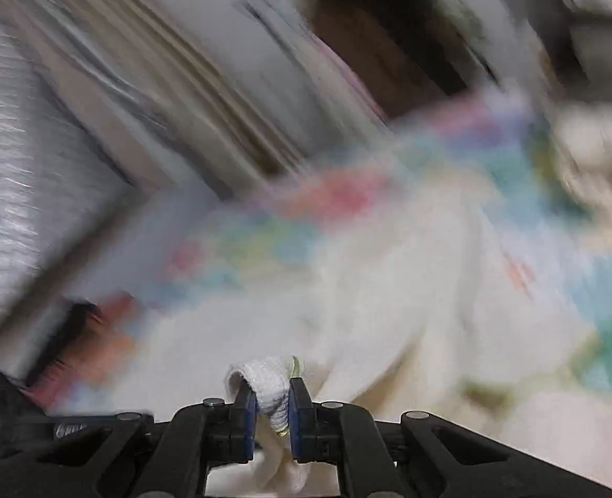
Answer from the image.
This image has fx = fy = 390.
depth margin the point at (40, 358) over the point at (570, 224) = 60cm.
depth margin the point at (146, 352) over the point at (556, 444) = 50cm.
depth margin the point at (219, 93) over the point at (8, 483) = 141cm.
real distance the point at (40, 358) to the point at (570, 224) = 121cm.
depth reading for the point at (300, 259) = 58cm.
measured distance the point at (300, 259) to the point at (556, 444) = 46cm.
